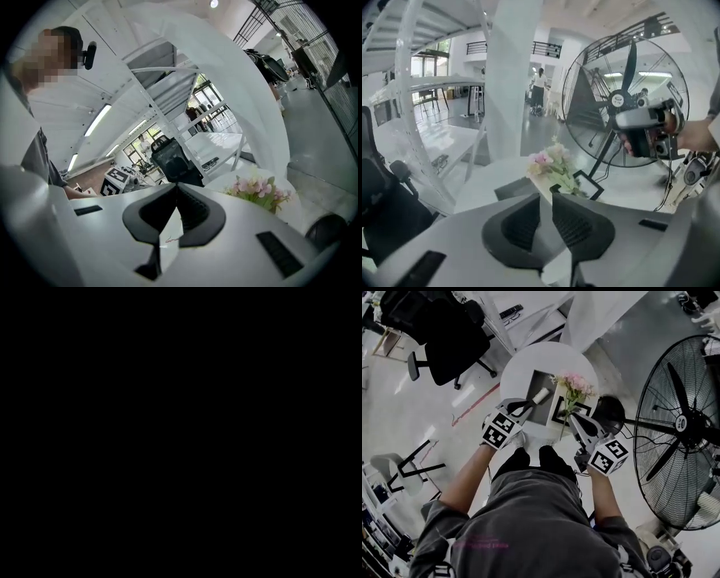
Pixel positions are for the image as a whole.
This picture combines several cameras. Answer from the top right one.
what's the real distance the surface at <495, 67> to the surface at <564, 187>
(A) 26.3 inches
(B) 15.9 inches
(A) 26.3 inches
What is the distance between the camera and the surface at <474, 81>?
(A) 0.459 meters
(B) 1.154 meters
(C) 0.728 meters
(A) 0.459 meters
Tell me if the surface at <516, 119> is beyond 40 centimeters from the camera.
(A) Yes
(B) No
(A) Yes
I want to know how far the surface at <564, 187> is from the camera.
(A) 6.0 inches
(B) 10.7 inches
(B) 10.7 inches
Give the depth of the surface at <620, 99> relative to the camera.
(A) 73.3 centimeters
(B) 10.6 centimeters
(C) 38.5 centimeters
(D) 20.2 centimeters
(C) 38.5 centimeters
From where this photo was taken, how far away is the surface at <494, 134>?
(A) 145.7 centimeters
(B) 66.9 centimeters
(B) 66.9 centimeters
